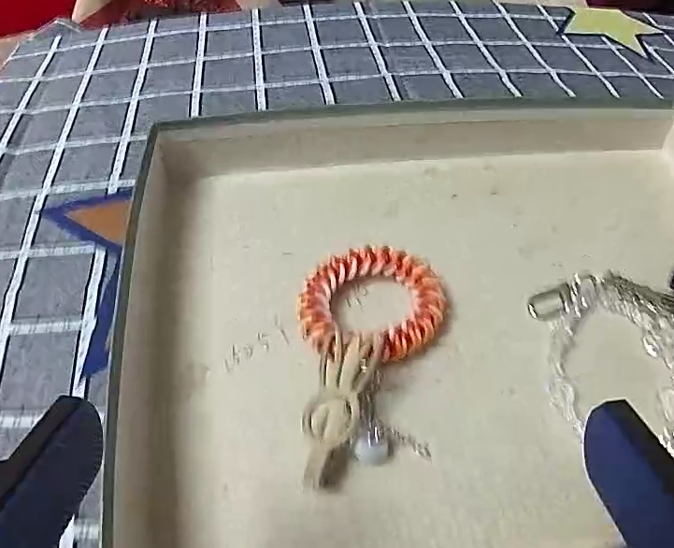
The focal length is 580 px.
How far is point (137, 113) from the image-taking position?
318mm

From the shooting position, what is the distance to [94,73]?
1.151 ft

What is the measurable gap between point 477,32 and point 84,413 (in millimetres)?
391

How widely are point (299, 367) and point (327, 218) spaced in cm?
7.9

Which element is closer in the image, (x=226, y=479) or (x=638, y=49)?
(x=226, y=479)

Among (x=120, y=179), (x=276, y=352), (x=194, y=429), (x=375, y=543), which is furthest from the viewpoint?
(x=120, y=179)

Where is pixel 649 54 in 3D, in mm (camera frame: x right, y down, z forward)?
(255, -174, 395)

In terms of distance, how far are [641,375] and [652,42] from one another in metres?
0.347

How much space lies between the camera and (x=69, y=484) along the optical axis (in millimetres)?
93

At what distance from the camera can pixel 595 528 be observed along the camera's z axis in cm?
16.5

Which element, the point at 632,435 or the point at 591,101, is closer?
the point at 632,435

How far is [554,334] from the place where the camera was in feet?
0.708

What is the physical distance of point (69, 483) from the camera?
9.3 centimetres

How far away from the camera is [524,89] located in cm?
34.4

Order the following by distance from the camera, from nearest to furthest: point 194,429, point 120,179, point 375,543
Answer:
point 375,543 → point 194,429 → point 120,179

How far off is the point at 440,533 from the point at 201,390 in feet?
0.314

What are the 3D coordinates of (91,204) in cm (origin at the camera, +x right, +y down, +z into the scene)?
(-12.1, -3.3, 26.5)

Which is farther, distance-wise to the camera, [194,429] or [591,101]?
[591,101]

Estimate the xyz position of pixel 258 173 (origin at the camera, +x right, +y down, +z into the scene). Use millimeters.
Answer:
(-38, -49, 276)

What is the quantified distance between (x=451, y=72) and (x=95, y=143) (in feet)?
0.740

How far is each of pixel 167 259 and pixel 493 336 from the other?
0.444 feet

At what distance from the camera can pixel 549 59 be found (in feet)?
1.227

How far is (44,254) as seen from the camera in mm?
242
